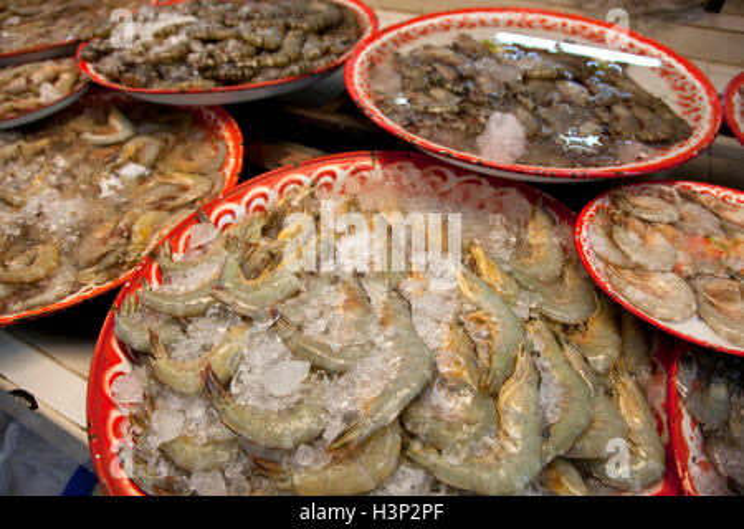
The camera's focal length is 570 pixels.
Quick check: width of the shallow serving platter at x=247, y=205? 51.7 centimetres.
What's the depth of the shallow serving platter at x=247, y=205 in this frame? 58.2 centimetres.
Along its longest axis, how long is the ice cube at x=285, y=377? 3.6 centimetres.
